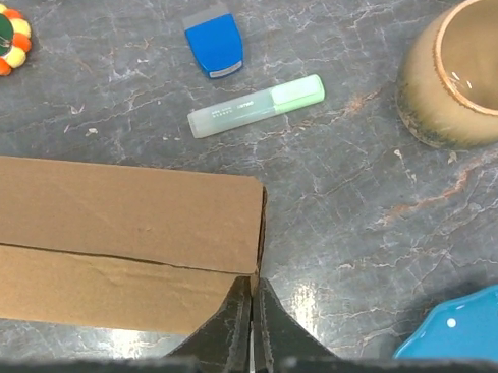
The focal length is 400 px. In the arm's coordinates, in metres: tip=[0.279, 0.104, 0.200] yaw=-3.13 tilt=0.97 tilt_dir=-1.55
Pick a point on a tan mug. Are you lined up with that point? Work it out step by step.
Tan mug: pixel (479, 68)
Spot straight below the gripper: (259, 279)
Gap right in the picture ≈ 0.181 m
Gap up in the picture ≈ 0.169 m
Picture right, in the arm's axes = (cos(yaw), sin(yaw)) = (cos(-3.13), sin(-3.13)) = (-1.000, -0.012)
Picture up, in the arm's axes = (-sin(yaw), cos(yaw)) = (0.012, -1.000)
Move = gap right · picture right + gap up · picture up = 0.181 · (-1.000, -0.012) + 0.169 · (0.012, -1.000) = (-0.179, -0.171) m
New position = tip + move = (0.279, 0.104) + (-0.179, -0.171) = (0.100, -0.067) m
Distance to move = √((-0.179)² + (-0.171)²) = 0.248 m
Lined up (within 0.02 m)? 0.248 ≥ 0.02, so no
